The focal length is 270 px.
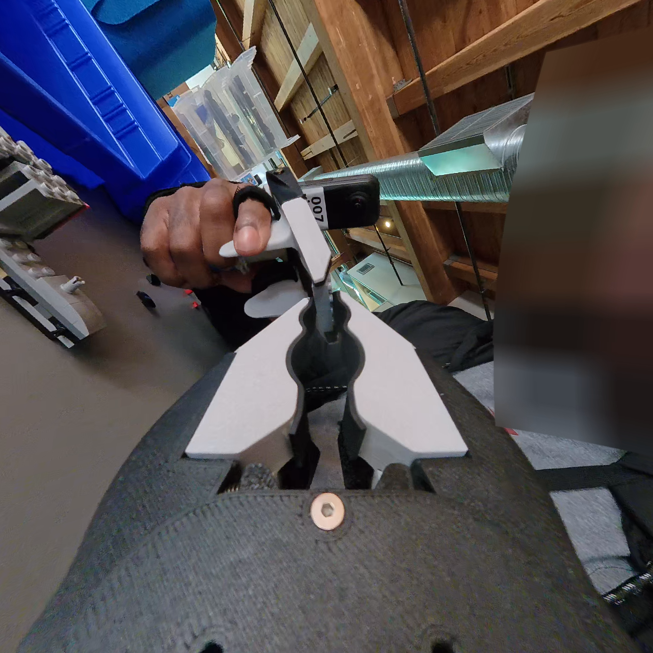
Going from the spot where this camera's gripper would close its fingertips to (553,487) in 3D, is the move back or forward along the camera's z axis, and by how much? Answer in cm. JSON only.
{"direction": "forward", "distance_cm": 7.0}

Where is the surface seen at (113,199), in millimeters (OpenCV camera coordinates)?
(-242, -144, 311)

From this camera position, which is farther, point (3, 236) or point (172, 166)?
point (172, 166)

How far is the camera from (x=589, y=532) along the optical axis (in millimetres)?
200

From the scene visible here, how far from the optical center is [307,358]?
39.5 centimetres

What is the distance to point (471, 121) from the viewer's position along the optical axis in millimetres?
1992

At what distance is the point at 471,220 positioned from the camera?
3.707 meters

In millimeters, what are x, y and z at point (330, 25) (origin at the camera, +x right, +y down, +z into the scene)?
(42, -3201, 2916)

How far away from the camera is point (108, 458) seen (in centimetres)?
12.6

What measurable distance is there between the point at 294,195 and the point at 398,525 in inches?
6.55

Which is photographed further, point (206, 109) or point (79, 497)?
point (206, 109)

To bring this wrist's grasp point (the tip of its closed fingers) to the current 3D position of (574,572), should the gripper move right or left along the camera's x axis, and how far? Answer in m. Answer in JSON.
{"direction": "right", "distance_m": 0.042}

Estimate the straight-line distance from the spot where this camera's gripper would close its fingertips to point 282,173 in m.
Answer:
0.094

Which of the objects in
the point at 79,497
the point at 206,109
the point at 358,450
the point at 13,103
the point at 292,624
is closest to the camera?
the point at 292,624

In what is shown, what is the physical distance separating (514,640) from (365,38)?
443.8cm

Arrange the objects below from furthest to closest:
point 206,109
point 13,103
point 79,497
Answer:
1. point 206,109
2. point 13,103
3. point 79,497

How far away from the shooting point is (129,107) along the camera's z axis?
287mm

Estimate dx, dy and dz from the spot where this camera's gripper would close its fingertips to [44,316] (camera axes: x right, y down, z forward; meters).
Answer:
(-0.138, 0.011, -0.018)

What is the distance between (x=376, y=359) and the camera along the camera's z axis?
91 mm

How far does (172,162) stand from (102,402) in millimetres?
269

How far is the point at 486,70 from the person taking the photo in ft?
7.041

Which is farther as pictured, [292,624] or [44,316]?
[44,316]

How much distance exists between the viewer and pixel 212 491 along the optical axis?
0.057 m

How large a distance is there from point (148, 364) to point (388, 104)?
4.279 metres

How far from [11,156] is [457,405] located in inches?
8.09

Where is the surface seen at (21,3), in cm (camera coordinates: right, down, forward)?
(-32.4, -34.3, 29.1)

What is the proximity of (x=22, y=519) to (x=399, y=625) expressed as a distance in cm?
12.2
